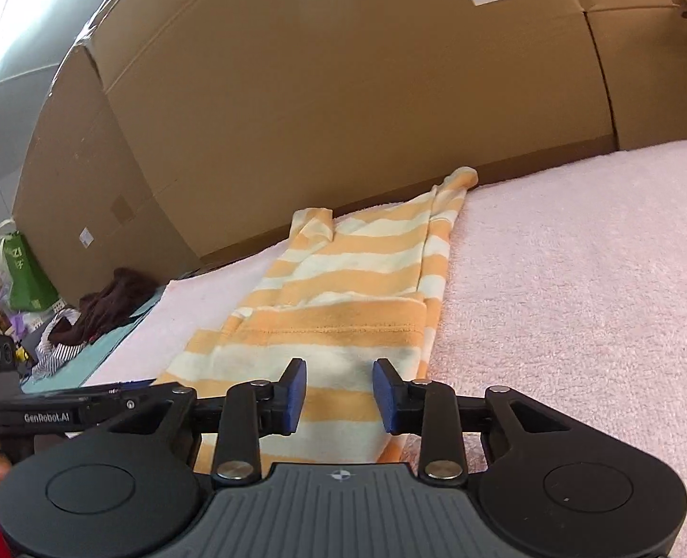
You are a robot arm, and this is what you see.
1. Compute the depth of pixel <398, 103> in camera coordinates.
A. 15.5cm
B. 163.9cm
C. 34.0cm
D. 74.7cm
C.
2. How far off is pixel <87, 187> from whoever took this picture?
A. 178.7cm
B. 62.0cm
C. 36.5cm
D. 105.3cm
B.
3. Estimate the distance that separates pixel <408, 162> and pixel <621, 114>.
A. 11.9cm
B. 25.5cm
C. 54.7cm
B.
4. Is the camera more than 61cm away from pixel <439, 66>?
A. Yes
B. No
B.
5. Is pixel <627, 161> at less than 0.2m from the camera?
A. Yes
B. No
B.
